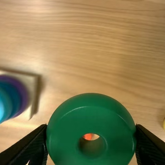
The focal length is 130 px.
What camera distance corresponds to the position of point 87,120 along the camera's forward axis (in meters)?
0.079

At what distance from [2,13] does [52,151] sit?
0.838 ft

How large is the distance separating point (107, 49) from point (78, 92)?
98 mm

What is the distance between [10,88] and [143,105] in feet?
0.789

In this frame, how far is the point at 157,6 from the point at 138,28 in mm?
49

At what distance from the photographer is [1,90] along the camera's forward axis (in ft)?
0.642

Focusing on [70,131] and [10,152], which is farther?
[70,131]

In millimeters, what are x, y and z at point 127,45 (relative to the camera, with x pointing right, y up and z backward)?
(83, 68, -238)

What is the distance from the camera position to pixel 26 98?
23.6cm

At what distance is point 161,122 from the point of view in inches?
10.44

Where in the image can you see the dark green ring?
[90,115]

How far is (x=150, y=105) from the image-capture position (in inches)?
10.19

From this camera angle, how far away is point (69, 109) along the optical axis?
80 millimetres

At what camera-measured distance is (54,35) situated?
242 mm

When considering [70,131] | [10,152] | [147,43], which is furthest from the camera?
[147,43]

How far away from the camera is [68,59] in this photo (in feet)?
0.816

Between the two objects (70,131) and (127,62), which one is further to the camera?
(127,62)

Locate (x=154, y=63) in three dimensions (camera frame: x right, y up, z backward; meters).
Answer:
(0.135, 0.035, -0.242)
